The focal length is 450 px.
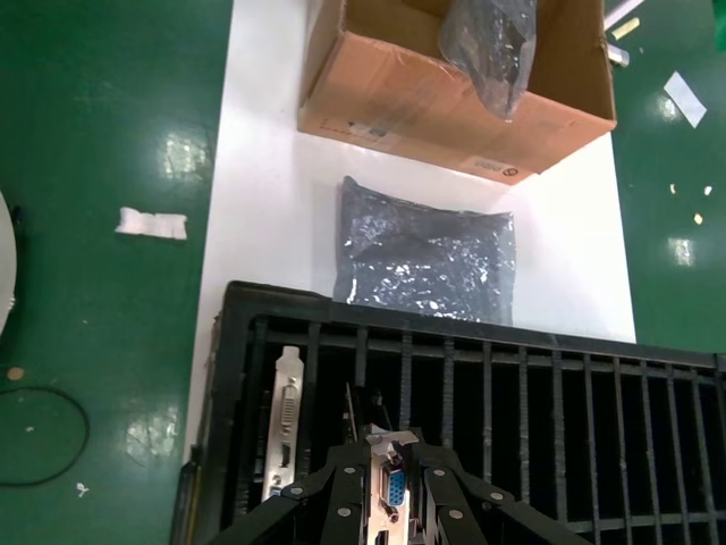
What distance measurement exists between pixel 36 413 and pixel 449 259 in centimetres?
89.8

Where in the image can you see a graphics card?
[394,489]

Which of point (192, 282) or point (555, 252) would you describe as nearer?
point (555, 252)

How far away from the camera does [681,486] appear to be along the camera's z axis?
43.6 centimetres

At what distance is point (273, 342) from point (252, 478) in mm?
92

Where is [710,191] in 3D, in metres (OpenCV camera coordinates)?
(1.616, -0.393, 2.056)

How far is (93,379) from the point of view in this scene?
36.95 inches

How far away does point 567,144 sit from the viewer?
1.636ft

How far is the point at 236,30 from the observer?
509 millimetres

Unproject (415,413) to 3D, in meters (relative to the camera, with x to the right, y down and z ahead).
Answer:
(0.044, 0.120, 0.386)

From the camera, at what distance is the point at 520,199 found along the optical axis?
611 millimetres

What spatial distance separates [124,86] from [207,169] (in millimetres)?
277

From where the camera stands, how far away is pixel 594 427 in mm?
432

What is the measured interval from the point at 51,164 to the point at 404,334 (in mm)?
1009

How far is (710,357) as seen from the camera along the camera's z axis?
45.6cm

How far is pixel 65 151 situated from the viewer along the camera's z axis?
1.000 metres

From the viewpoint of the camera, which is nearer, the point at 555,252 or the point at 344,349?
the point at 344,349

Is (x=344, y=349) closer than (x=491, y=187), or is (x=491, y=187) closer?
(x=344, y=349)
